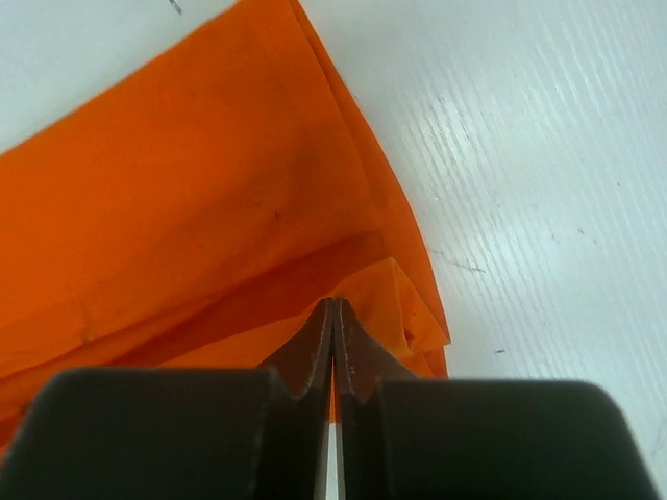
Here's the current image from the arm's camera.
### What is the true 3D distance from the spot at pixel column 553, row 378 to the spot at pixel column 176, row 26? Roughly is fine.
Around 0.27 metres

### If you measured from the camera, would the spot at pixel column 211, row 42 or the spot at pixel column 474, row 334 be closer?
The spot at pixel column 211, row 42

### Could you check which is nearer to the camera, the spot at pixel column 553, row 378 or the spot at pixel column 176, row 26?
The spot at pixel column 176, row 26

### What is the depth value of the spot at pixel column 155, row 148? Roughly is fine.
Around 0.21 metres

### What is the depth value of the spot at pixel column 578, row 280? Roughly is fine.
Around 0.21 metres

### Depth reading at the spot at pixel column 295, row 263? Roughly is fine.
Around 0.22 metres

